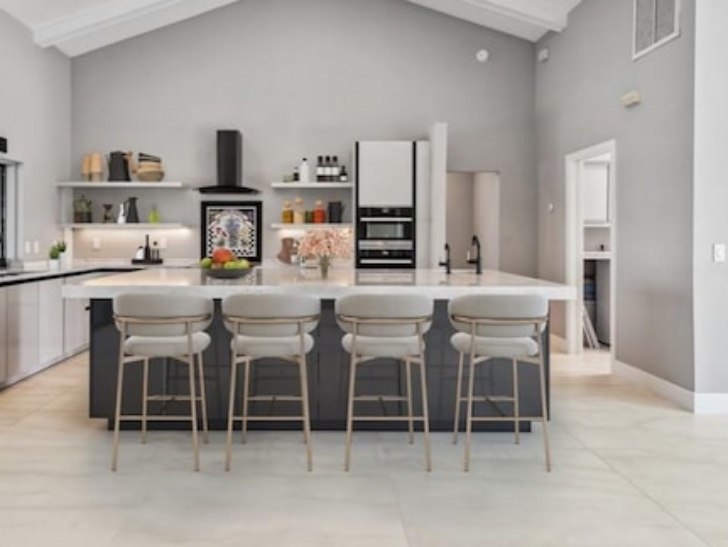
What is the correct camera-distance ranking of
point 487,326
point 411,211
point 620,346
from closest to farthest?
point 487,326, point 620,346, point 411,211

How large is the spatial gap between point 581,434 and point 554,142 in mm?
3871

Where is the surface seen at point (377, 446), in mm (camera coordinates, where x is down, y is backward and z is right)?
(956, -3869, 70)

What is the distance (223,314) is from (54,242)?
14.5 ft

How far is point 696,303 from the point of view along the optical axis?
4733 millimetres

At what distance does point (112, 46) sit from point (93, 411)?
16.4 ft

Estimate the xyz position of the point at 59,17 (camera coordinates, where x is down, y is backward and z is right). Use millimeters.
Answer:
(-2486, -6405, -2953)

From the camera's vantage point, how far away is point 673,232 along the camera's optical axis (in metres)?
4.98

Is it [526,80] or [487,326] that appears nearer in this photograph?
[487,326]

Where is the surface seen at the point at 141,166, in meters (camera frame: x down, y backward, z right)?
(-1.17, -7.32, -2.43)

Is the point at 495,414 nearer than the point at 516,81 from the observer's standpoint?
Yes

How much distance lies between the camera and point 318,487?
10.6 feet

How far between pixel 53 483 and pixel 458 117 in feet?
19.3

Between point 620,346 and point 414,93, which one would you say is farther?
point 414,93

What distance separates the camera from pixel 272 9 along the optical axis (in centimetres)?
758

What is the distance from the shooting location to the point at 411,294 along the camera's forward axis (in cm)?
362

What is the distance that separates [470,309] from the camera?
11.8ft

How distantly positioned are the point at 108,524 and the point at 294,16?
246 inches

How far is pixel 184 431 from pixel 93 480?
0.87 metres

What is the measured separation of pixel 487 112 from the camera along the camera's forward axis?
306 inches

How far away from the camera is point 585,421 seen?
4547mm

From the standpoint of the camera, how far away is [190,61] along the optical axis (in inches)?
298

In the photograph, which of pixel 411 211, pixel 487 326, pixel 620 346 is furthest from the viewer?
pixel 411 211
